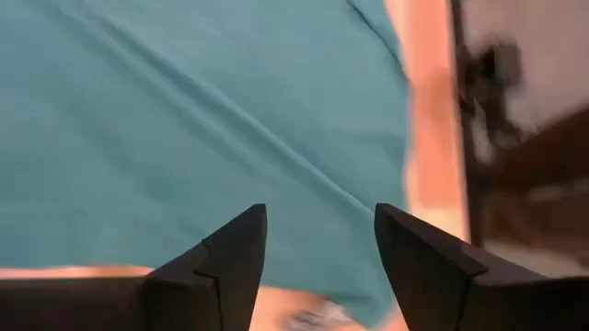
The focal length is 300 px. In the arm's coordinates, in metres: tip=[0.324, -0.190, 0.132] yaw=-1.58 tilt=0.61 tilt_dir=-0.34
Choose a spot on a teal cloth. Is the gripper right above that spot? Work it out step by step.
Teal cloth: at (195, 108)
Spot straight below the gripper: (274, 228)
Offset right in the image ≈ -0.065 m
Offset up in the image ≈ 0.092 m
Image right, in the arm's axes = (cos(yaw), sin(yaw)) = (cos(-1.58), sin(-1.58)) = (-0.009, -1.000)
Image up, in the arm's axes = (-sin(yaw), cos(yaw)) = (1.000, -0.009)
Move = offset right × image right + offset up × image up = -0.065 × (-0.009, -1.000) + 0.092 × (1.000, -0.009) = (0.093, 0.064) m
Goal = tip + move = (0.324, -0.190) + (0.093, 0.064) = (0.417, -0.126) m
Length of the move = √(0.093² + 0.064²) = 0.113 m
Lined up (within 0.02 m)? 0.113 ≥ 0.02, so no
